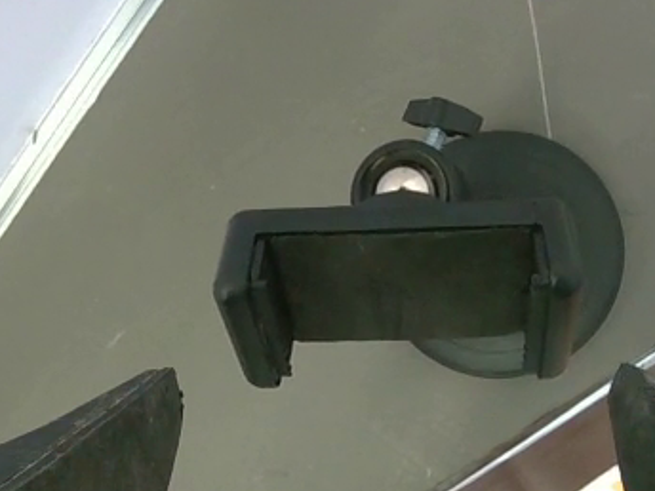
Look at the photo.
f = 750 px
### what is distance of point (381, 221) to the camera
Somewhere near 15.3cm.

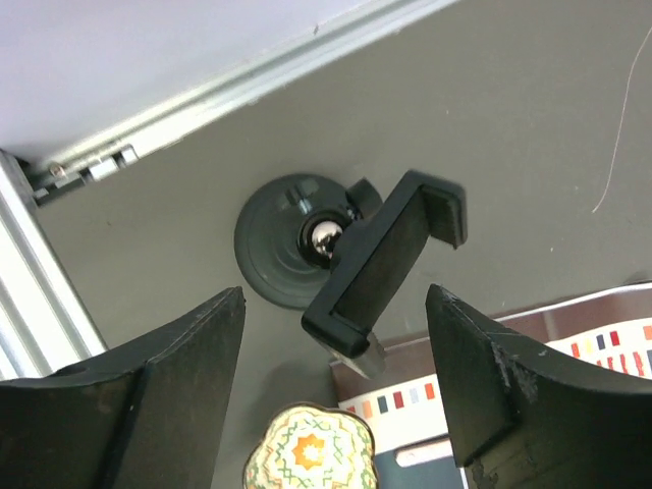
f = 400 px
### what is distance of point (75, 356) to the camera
Somewhere near 30.7cm.

